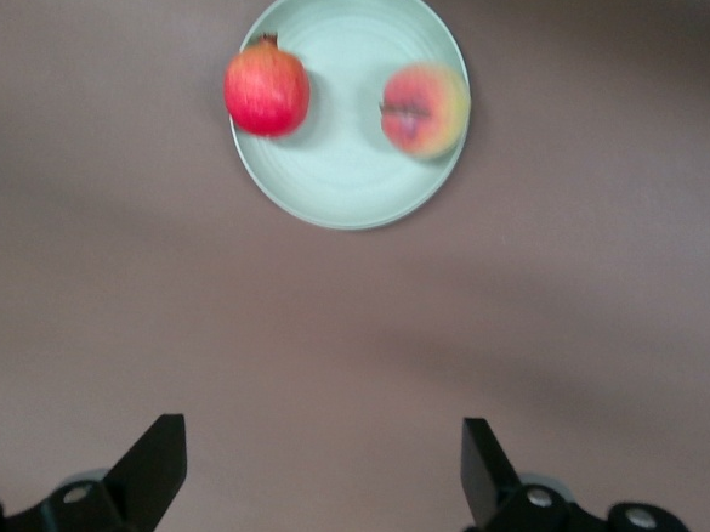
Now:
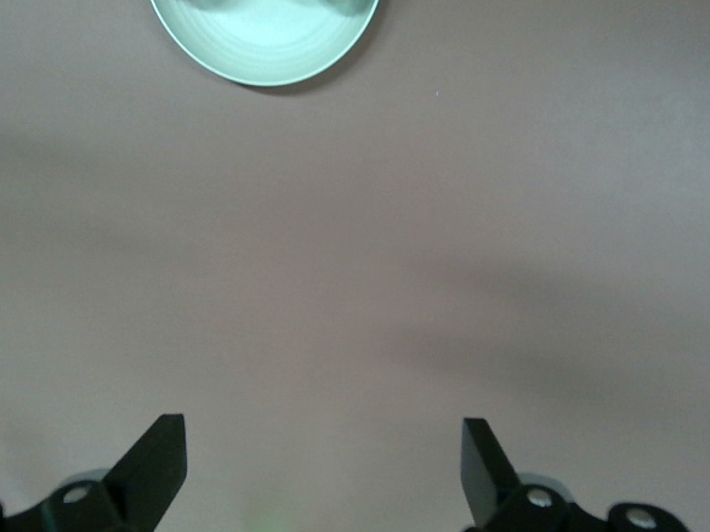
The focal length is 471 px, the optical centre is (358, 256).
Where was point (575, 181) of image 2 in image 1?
[638, 335]
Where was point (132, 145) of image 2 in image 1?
[199, 264]
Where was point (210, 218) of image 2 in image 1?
[268, 339]
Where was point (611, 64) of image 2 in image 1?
[683, 228]
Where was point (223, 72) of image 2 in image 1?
[296, 209]
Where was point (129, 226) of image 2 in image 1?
[187, 339]
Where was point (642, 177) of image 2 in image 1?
[708, 337]
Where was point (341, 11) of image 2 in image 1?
[417, 161]
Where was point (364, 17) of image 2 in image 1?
[441, 170]
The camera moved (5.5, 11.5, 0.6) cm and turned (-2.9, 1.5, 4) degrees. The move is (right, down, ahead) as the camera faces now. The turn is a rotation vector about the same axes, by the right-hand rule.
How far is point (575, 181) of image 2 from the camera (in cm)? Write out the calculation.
Same point in image 1: (638, 335)
Lens distortion: small
Corrected for the turn = (638, 335) rotated by (2.9, -1.5, -4) degrees = (624, 291)
Disparity in y = 291 - 181 = 110 px
Pixels from centre = 291 - 256 = 35 px
Depth = (focal length × move down - pixels from centre × move ahead) / disparity = (471 × 11.5 - 35 × 0.6) / 110 = (5416.5 - 21) / 110 = 5395.5 / 110 = 49.0 cm
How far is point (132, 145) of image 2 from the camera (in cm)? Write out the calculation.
Same point in image 1: (199, 264)
Lens distortion: small
Corrected for the turn = (199, 264) rotated by (2.9, -1.5, -4) degrees = (185, 252)
Disparity in y = 252 - 145 = 107 px
Pixels from centre = 252 - 256 = -4 px
Depth = (focal length × move down - pixels from centre × move ahead) / disparity = (471 × 11.5 - (-4) × 0.6) / 107 = (5416.5 - (-2.4)) / 107 = 5418.9 / 107 = 50.6 cm
